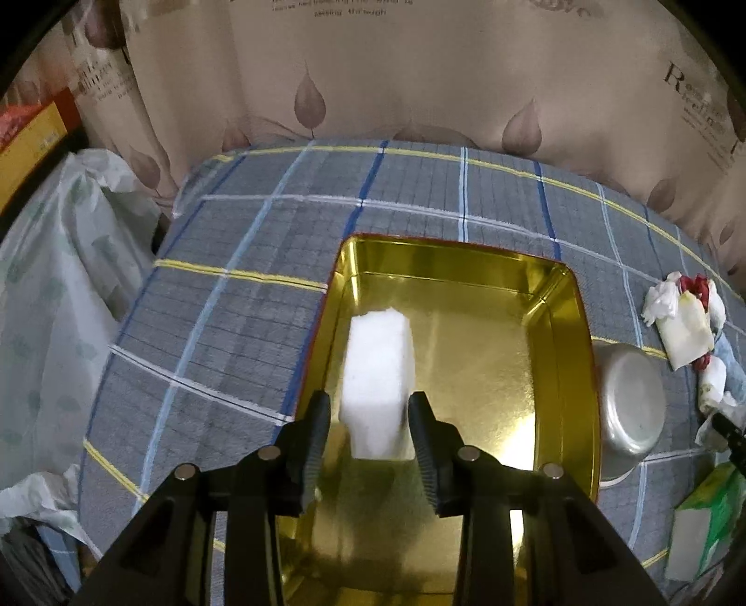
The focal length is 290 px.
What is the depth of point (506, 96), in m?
0.23
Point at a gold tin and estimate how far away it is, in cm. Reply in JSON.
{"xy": [485, 354], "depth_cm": 19.4}
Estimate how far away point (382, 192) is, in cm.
28.1
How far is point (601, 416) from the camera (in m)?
0.14
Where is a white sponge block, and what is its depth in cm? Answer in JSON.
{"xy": [380, 359], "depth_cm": 13.0}
